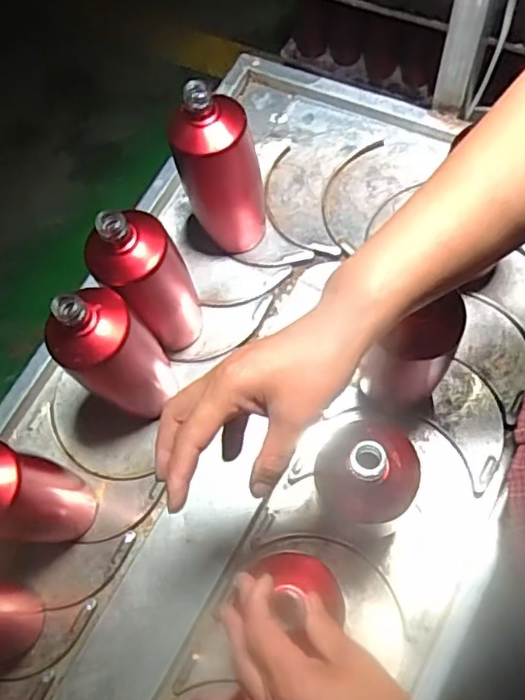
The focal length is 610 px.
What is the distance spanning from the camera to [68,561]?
2.012 feet

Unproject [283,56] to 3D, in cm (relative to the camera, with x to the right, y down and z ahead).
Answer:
(5.5, -79.5, 171.7)

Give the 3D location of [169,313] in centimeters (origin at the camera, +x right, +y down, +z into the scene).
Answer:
(-10.0, -3.8, 65.5)

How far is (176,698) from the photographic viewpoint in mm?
553

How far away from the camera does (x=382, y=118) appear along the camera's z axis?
0.797m

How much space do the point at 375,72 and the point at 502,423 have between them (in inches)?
52.72

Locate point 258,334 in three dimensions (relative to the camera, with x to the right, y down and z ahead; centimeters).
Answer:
(-0.5, -1.7, 69.9)

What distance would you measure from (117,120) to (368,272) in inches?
61.65

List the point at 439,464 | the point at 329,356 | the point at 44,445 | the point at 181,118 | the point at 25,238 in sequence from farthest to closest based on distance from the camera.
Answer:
1. the point at 25,238
2. the point at 439,464
3. the point at 44,445
4. the point at 181,118
5. the point at 329,356

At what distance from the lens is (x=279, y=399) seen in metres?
0.341

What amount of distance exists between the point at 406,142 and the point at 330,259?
193 mm

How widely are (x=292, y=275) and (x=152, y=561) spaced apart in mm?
354

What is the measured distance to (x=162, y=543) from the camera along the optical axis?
1.950 ft

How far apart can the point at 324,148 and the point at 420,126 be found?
120mm

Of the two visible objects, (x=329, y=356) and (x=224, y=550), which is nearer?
(x=329, y=356)

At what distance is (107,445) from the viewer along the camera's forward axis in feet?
2.201

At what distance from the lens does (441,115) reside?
766mm

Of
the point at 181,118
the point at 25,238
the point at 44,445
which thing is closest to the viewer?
the point at 181,118

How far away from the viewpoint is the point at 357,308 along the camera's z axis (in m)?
0.352

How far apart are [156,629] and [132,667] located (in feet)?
0.132

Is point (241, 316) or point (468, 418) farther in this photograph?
point (241, 316)

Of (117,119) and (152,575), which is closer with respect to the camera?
(152,575)

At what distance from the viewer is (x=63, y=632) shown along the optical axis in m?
0.589
